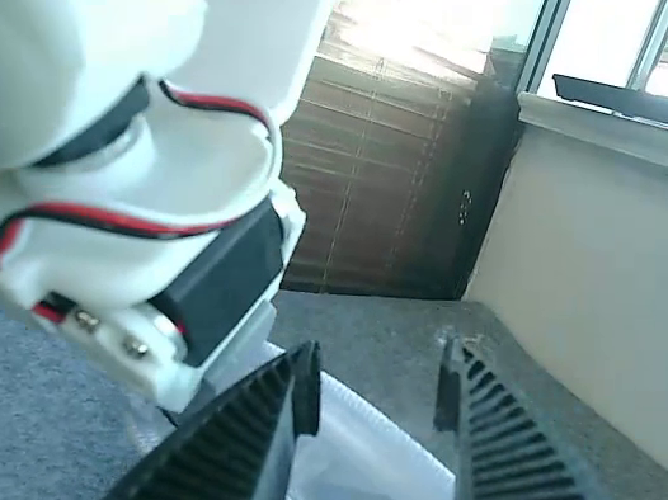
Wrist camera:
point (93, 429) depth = 36.4 cm.
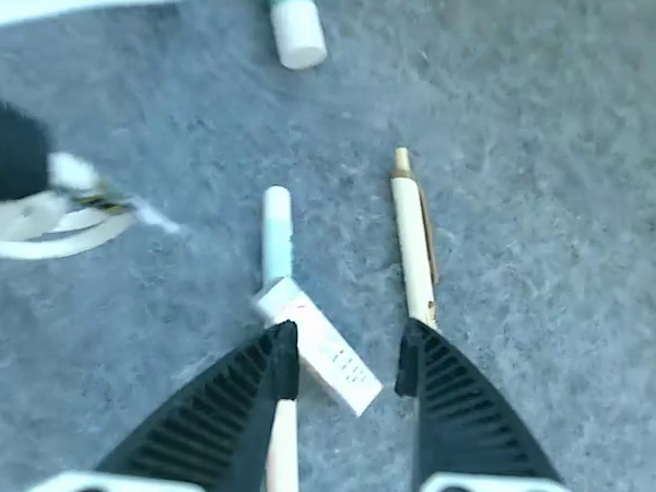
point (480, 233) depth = 21.2 cm.
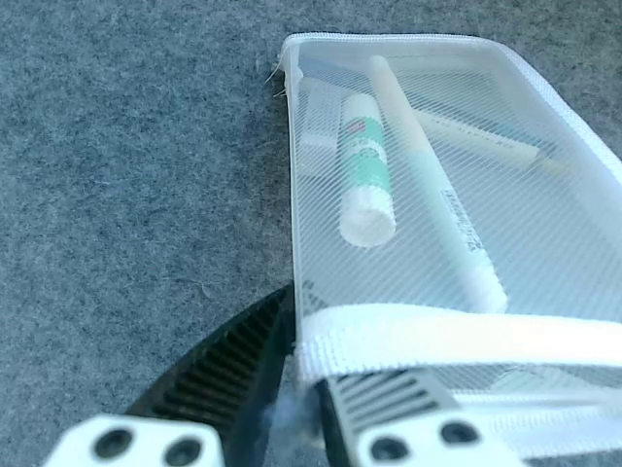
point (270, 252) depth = 24.1 cm.
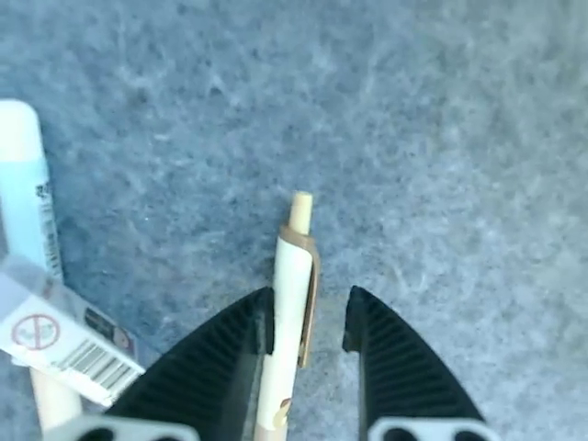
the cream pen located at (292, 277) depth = 11.4 cm.
